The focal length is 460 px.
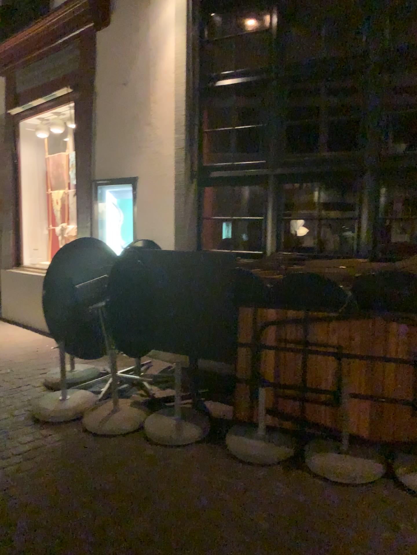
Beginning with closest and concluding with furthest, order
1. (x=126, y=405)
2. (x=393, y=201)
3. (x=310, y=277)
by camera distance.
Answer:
(x=310, y=277) < (x=126, y=405) < (x=393, y=201)

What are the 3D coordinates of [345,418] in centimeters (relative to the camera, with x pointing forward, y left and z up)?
(279, -83, -89)

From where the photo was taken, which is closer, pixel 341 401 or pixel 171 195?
pixel 341 401

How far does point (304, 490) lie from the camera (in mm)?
2438

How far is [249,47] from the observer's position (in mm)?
4090

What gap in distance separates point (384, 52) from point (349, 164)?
0.88 metres

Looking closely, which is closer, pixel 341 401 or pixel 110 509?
pixel 110 509

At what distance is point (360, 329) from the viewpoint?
9.12 feet

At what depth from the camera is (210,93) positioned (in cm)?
429

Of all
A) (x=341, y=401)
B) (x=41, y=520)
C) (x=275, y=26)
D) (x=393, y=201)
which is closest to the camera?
(x=41, y=520)

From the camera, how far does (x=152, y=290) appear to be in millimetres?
3549

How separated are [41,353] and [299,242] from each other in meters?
2.68

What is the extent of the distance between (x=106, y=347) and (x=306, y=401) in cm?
166

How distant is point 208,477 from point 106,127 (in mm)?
3639

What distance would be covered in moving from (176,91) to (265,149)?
979 mm

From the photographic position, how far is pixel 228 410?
331 centimetres

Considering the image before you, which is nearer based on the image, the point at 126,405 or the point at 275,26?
the point at 126,405

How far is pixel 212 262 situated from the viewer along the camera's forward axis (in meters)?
3.25

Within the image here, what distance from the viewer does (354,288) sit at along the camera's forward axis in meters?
2.87

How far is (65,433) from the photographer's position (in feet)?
10.1

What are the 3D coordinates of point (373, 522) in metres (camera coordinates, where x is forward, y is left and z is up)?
(2.18, -0.78, -1.18)

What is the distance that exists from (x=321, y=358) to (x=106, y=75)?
3683 millimetres

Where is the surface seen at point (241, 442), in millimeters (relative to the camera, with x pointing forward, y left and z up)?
(2809, -203, -1039)
